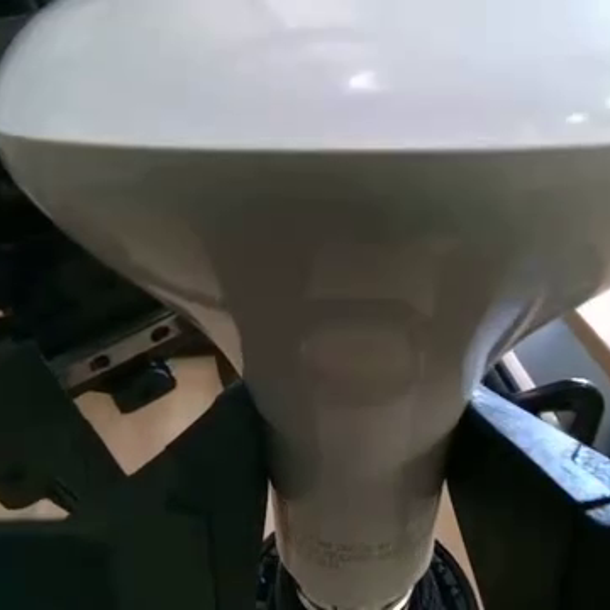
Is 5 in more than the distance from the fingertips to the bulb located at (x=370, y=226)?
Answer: Yes
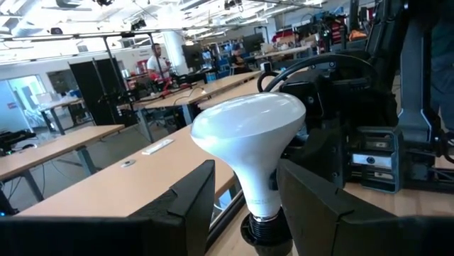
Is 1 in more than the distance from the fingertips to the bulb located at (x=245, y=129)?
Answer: No
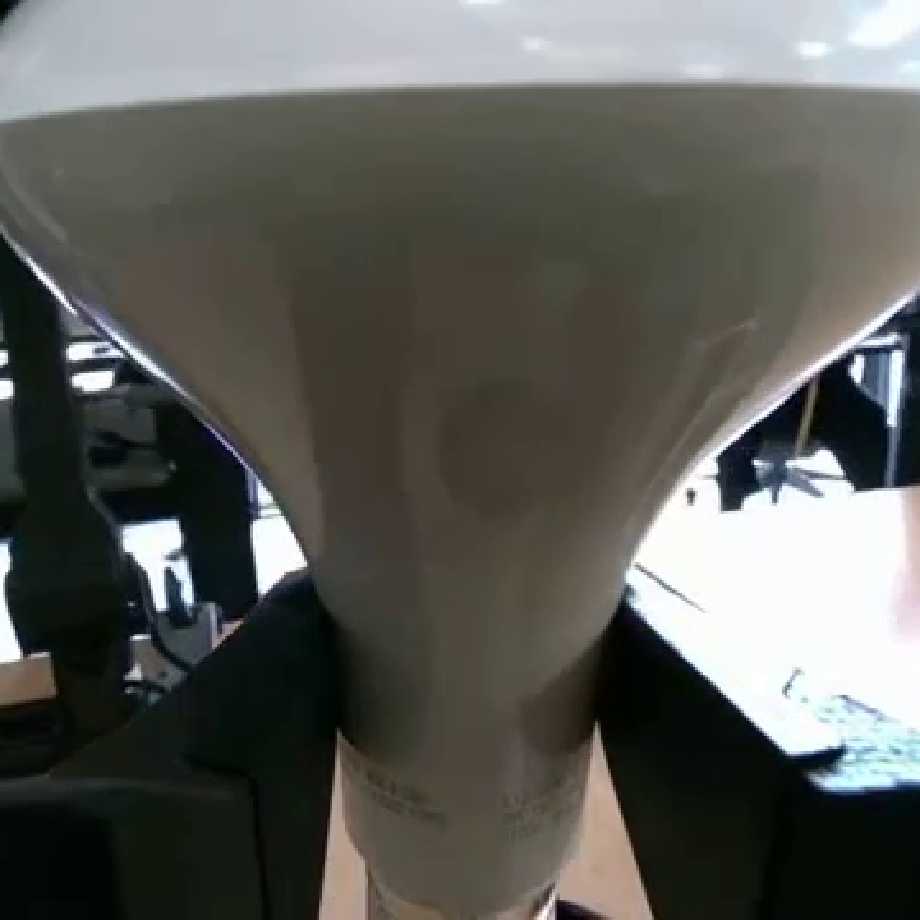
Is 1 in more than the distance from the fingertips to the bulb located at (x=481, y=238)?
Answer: No
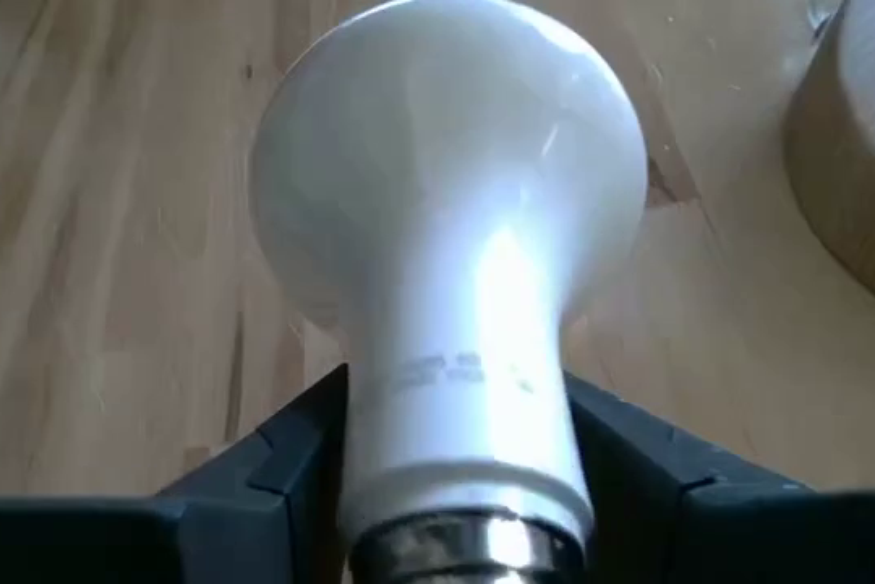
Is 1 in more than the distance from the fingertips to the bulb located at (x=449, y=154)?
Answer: No
